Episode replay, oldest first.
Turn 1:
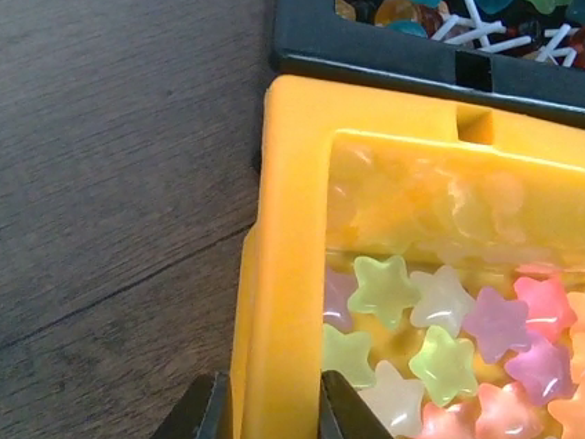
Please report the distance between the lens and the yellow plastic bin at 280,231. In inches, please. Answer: Around 3.1 inches.
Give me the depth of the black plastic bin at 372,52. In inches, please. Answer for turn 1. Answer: Its depth is about 3.5 inches.
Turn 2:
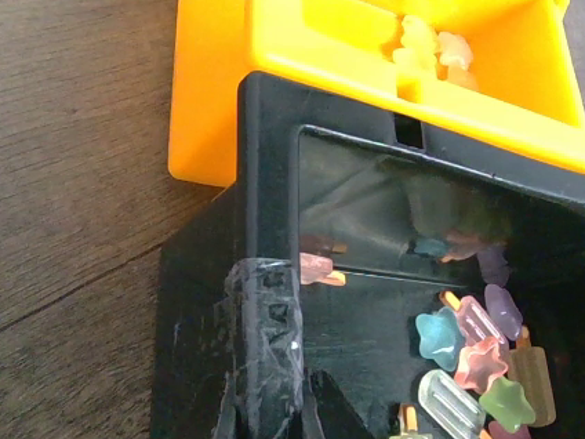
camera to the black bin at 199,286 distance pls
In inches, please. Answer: 4.6 inches from the camera.
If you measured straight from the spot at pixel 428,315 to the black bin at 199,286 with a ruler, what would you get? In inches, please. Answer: ~4.1 inches
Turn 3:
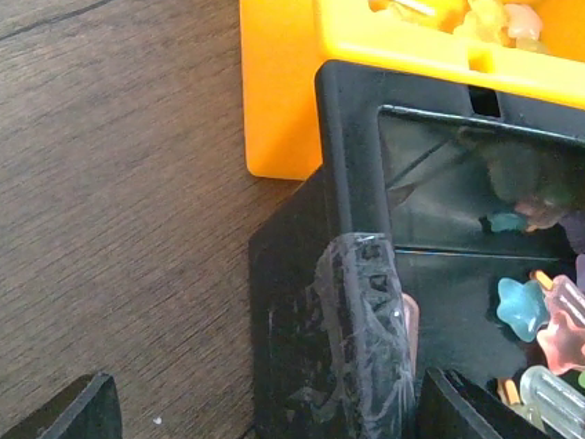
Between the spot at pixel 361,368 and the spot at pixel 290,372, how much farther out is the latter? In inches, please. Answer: The spot at pixel 290,372 is 1.5 inches farther back.
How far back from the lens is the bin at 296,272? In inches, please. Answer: Approximately 4.7 inches.
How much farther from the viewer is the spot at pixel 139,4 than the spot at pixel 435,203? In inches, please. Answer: Roughly 1.3 inches.
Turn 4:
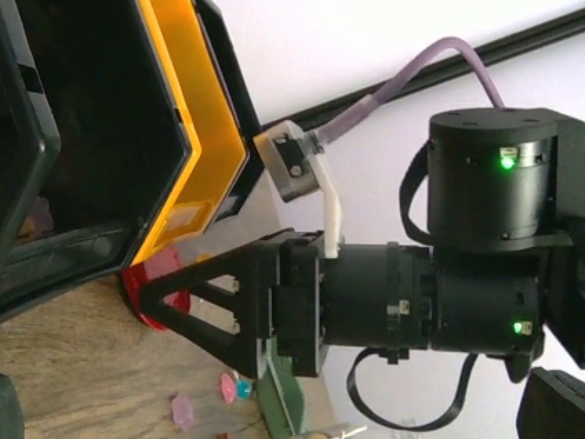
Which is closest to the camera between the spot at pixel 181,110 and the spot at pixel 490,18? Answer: That's the spot at pixel 181,110.
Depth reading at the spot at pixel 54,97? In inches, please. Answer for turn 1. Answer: It's 6.1 inches away.
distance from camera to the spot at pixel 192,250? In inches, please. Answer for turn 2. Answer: The depth is 4.9 inches.
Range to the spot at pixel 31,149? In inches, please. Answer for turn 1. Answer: That's 5.8 inches.
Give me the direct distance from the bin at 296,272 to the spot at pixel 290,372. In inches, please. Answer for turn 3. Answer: About 0.9 inches apart.
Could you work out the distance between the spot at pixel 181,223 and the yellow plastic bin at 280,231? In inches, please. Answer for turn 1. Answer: Approximately 3.2 inches.
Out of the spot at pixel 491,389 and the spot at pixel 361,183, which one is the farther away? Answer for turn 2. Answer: The spot at pixel 491,389 lies farther out.
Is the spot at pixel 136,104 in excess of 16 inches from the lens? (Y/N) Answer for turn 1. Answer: N
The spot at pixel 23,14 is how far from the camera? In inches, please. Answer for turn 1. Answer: I'd estimate 6.2 inches.
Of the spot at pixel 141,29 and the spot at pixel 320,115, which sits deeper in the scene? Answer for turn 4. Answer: The spot at pixel 320,115 is farther.
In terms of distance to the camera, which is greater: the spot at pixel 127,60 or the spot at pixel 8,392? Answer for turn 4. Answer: the spot at pixel 127,60
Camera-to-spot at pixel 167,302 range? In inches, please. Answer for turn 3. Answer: 5.9 inches or so.
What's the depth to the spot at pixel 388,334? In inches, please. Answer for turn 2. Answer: That's 7.3 inches.
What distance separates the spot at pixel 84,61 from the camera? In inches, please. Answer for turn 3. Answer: 6.5 inches.
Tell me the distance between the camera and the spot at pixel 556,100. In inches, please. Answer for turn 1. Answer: I'd estimate 3.8 inches.
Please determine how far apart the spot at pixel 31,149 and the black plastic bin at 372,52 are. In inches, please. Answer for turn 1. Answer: Approximately 4.2 inches.
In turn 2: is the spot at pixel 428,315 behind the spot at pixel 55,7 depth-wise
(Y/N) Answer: Y
